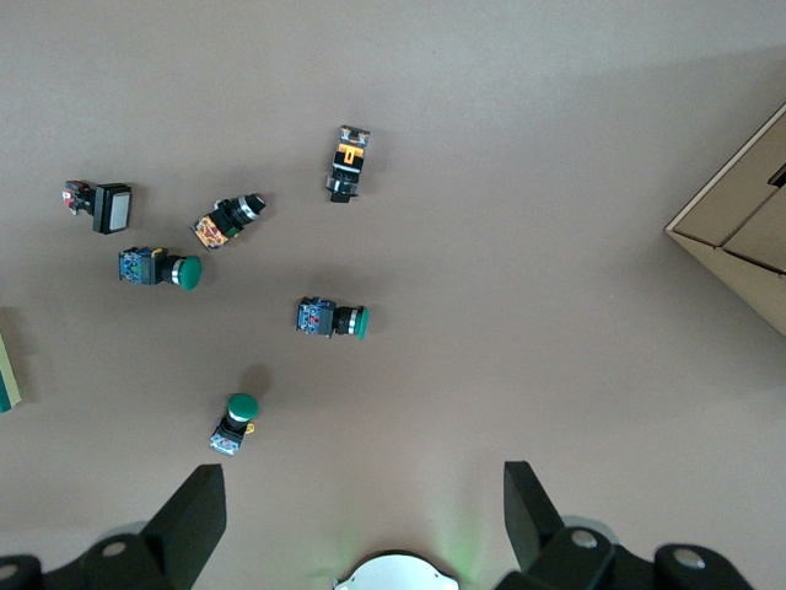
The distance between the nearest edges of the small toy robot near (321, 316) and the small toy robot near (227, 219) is 100 mm.
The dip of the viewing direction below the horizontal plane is 69 deg.
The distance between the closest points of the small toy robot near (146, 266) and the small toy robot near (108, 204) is 20 mm.
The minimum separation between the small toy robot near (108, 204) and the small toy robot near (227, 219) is 70 mm.
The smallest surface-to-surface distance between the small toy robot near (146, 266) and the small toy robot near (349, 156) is 163 mm.
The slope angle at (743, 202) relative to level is 90 deg.
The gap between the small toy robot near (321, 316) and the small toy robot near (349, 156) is 114 mm.
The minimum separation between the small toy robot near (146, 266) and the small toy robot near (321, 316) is 113 mm.
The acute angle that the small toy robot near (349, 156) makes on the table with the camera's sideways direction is 78 deg.
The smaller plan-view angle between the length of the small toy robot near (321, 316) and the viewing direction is 82 deg.
